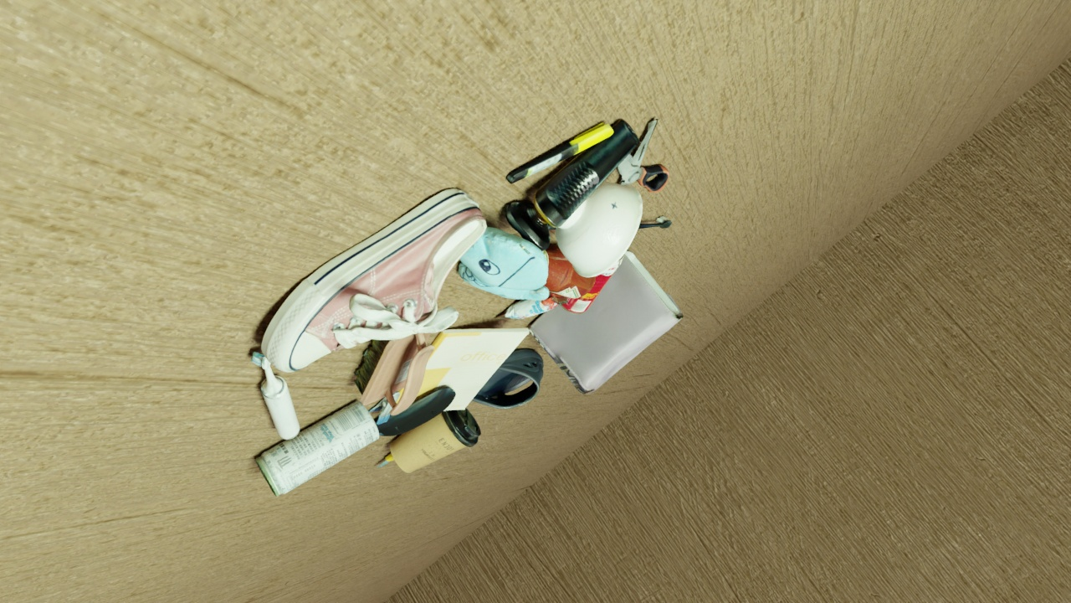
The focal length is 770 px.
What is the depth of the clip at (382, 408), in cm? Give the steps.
Edge pixels: (374, 419), (391, 404)
Physical size across the line of sight: about 3.2 cm
Apparent size = sqrt((391 - 374)^2 + (419 - 404)^2) = 23 px
Distance = focal length * physical size / apparent size = 770 * 3.2 / 23 = 107.1 cm
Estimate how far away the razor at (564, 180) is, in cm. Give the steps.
Edge pixels: (622, 119), (519, 235)
Physical size across the line of sight: about 16.4 cm
Apparent size = sqrt((622 - 519)^2 + (235 - 119)^2) = 155 px
Distance = focal length * physical size / apparent size = 770 * 16.4 / 155 = 81.5 cm
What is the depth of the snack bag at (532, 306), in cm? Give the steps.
Edge pixels: (501, 314), (564, 300)
Physical size across the line of sight: about 9.1 cm
Apparent size = sqrt((564 - 501)^2 + (314 - 300)^2) = 65 px
Distance = focal length * physical size / apparent size = 770 * 9.1 / 65 = 107.8 cm
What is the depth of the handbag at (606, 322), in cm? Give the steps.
Edge pixels: (557, 364), (656, 282)
Physical size across the line of sight: about 20.3 cm
Apparent size = sqrt((656 - 557)^2 + (364 - 282)^2) = 129 px
Distance = focal length * physical size / apparent size = 770 * 20.3 / 129 = 121.2 cm
